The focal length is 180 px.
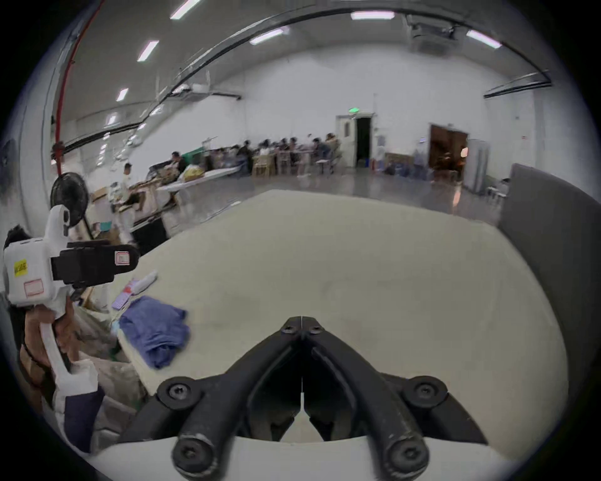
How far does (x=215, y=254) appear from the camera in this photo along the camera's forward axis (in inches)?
27.08

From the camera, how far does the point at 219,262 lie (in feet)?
2.069

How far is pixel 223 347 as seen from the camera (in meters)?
0.340

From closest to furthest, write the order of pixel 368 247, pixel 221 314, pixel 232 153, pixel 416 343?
1. pixel 416 343
2. pixel 221 314
3. pixel 368 247
4. pixel 232 153

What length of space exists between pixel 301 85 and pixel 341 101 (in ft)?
6.106

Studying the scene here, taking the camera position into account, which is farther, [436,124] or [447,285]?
[436,124]

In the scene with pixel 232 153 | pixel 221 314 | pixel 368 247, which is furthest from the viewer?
pixel 232 153

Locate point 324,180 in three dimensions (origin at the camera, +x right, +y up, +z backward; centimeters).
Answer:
(70.7, 182.8, -513.4)

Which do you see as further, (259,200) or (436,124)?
(436,124)

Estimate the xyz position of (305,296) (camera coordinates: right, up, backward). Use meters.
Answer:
(0.015, -0.155, -0.480)

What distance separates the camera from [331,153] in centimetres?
532.8

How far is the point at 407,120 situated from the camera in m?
4.737

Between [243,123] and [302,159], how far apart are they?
4.282 meters

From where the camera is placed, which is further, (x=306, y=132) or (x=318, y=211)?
(x=306, y=132)

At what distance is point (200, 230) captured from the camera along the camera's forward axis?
2.953 ft

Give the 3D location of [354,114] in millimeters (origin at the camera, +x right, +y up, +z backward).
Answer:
(2067, 4827, -5490)

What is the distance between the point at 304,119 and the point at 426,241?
759.4 cm

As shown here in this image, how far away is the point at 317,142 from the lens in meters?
5.376

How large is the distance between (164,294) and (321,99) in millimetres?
7848

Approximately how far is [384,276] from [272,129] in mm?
8398

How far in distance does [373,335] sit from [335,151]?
242.22 inches

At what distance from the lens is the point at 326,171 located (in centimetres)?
570.6

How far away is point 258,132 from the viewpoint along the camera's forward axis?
23.866ft
